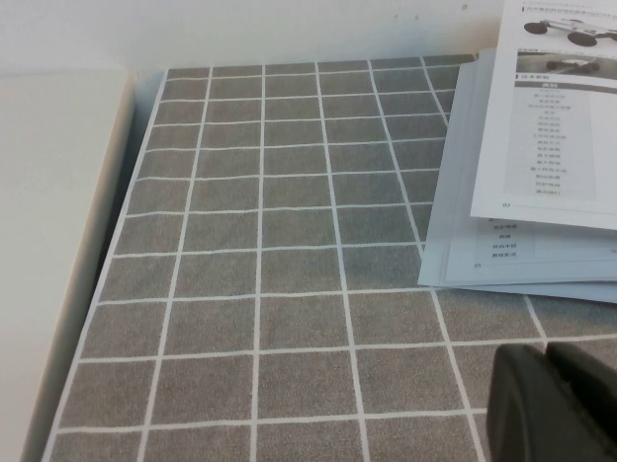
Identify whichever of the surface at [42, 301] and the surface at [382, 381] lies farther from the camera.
The surface at [42, 301] is farther.
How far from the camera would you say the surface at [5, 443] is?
Roughly 278 mm.
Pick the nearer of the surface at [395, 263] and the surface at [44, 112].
The surface at [395, 263] is closest.
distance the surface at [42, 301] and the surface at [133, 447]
Estimated: 120 mm.
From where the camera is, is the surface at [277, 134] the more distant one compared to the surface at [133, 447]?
yes
